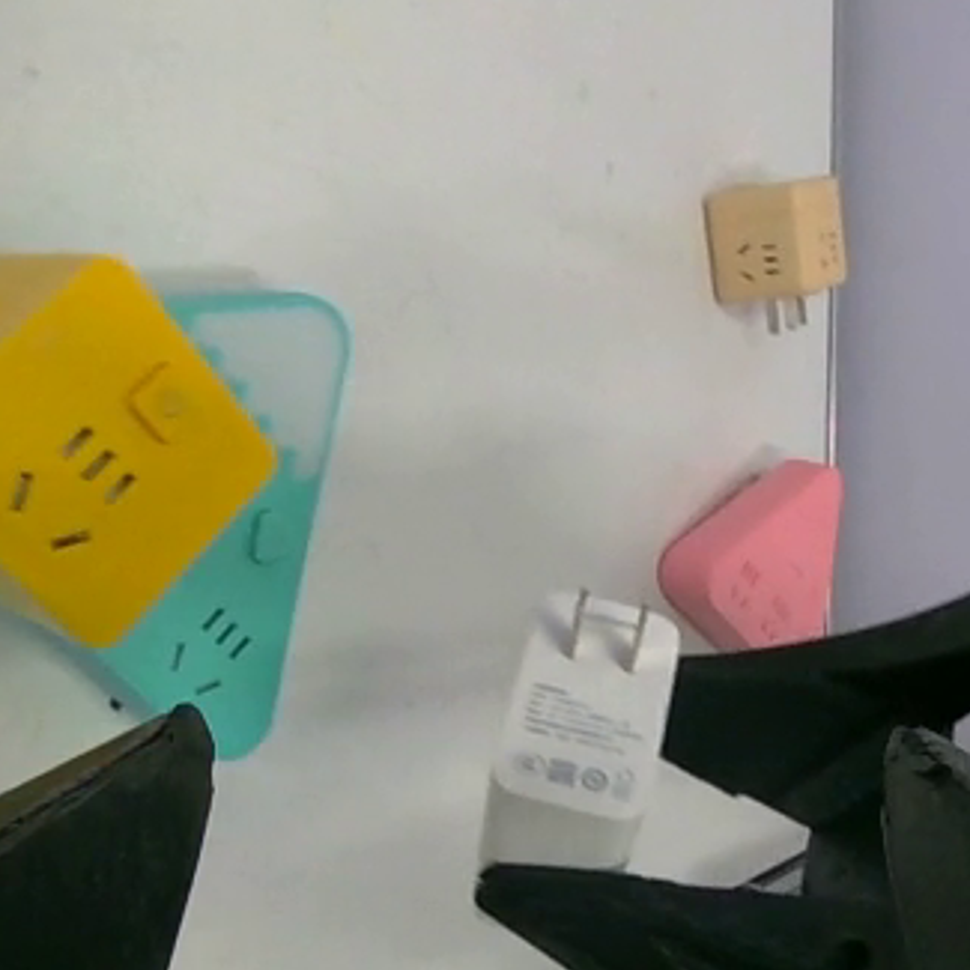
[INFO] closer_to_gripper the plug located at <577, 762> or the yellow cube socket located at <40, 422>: the plug
